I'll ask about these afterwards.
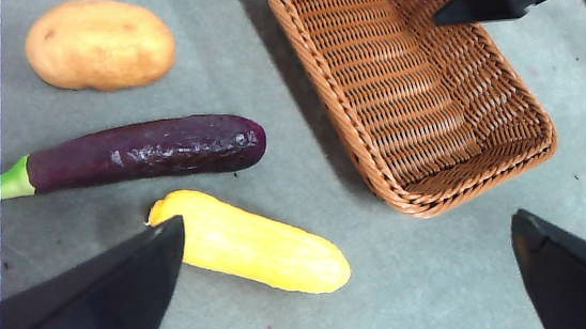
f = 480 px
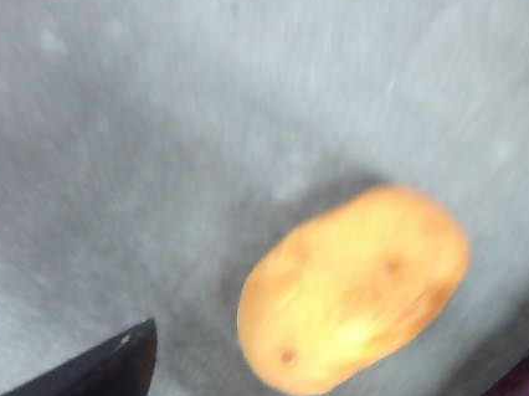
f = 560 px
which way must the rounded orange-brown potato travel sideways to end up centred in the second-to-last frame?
right
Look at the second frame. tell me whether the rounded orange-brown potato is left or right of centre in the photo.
right
